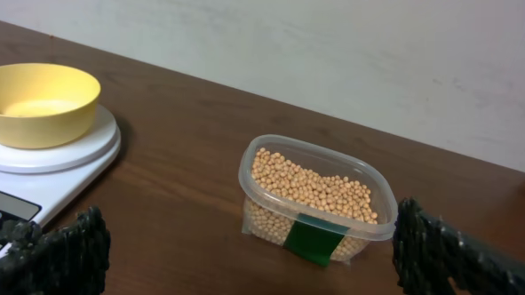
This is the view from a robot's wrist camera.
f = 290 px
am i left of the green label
Yes.

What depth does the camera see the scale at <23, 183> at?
The scale sits about 26.6 centimetres away.

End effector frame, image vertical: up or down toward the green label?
Down.

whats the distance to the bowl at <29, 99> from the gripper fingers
Roughly 35.1 centimetres.

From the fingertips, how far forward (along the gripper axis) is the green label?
13.6 centimetres along the approach axis.

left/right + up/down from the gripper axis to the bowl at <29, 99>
Go 25.1 centimetres left and 3.1 centimetres down.

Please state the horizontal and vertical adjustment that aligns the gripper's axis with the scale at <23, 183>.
Go 20.7 centimetres left and 8.2 centimetres down.

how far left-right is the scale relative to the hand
From here, 20.7 centimetres left.

